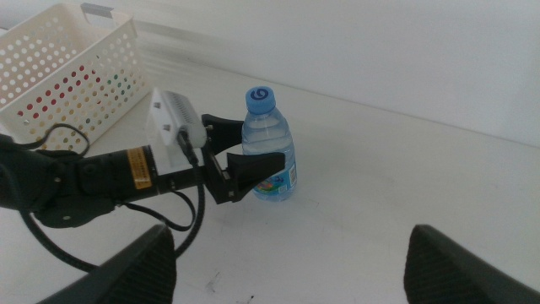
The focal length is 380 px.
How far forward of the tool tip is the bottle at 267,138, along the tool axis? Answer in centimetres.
29.8 cm

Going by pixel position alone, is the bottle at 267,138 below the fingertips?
No

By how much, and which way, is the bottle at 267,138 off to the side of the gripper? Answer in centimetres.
Left: 1.1 cm

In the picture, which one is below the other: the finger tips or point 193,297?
Point 193,297

